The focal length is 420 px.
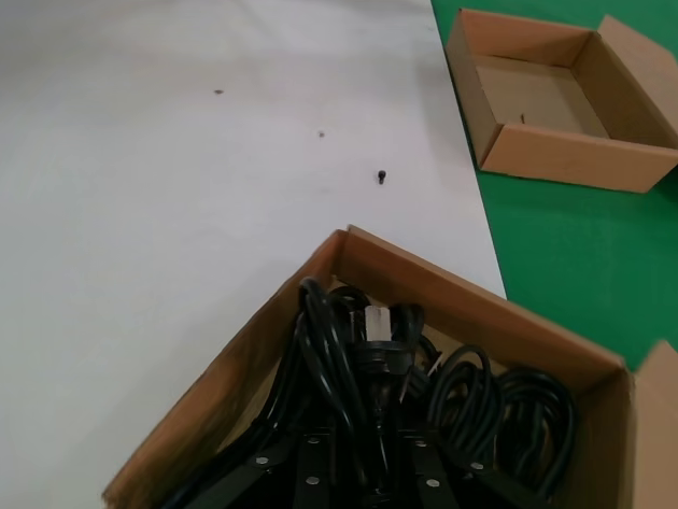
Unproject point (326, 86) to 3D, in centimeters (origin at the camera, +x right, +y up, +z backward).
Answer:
(-1.3, 18.2, -45.8)

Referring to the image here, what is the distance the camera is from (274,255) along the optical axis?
31.2cm

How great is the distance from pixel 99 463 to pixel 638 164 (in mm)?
483

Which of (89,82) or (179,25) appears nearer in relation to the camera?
(89,82)

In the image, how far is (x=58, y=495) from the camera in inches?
8.01

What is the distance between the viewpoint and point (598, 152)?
383mm

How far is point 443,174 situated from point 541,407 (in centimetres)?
22.8

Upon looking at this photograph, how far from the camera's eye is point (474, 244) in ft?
1.138

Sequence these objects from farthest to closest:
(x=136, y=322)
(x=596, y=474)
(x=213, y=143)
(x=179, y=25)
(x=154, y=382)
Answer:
(x=179, y=25) → (x=213, y=143) → (x=136, y=322) → (x=154, y=382) → (x=596, y=474)

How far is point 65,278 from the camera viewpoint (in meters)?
0.276

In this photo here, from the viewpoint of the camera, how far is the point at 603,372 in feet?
0.780

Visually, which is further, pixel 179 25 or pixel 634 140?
pixel 179 25

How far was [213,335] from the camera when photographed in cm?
26.7

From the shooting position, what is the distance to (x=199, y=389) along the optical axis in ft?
0.592

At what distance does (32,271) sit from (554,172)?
1.440ft

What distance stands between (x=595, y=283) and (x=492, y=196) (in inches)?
4.47

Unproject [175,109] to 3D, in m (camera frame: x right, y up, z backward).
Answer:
(-0.154, 0.137, -0.398)

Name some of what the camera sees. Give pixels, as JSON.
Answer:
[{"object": "cords", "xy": [466, 383]}]
